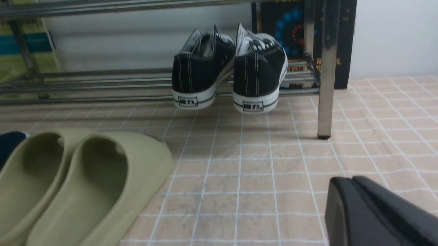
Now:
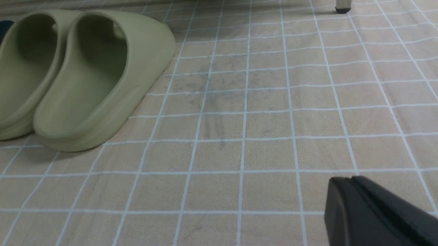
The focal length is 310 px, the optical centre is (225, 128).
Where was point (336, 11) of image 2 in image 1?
[318, 137]
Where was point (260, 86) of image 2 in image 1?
[250, 211]
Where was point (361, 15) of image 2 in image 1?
[341, 142]
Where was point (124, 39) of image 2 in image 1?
[124, 157]
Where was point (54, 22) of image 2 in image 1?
[61, 141]
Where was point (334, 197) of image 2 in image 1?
on the gripper
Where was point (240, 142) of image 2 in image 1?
out of view
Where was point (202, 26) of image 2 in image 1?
[198, 143]
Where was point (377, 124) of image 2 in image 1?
out of view
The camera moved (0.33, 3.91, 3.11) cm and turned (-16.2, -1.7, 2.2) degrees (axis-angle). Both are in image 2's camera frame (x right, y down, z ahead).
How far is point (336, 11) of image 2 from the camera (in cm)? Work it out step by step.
Same point in image 1: (318, 137)
Lens distortion: small
With the camera's turn undone = (318, 137) rotated by (16.2, 1.7, -2.2) degrees = (330, 43)
Shift in y = 43 - 11 = 32 px
Pixels from centre = 43 - 128 = -85 px
Depth = (focal length * move down - pixels from centre * move ahead) / shift = (310 * 3.91 - (-85) * 3.11) / 32 = (1212.1 - (-264.35)) / 32 = 1476.45 / 32 = 46.1 cm
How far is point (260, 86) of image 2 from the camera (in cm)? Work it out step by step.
Same point in image 1: (250, 211)
Lens distortion: small
With the camera's turn undone = (250, 211) rotated by (16.2, 1.7, -2.2) degrees = (260, 120)
Shift in y = 120 - 86 = 34 px
Pixels from centre = 120 - 128 = -8 px
Depth = (focal length * move down - pixels from centre * move ahead) / shift = (310 * 3.91 - (-8) * 3.11) / 34 = (1212.1 - (-24.88)) / 34 = 1236.98 / 34 = 36.4 cm
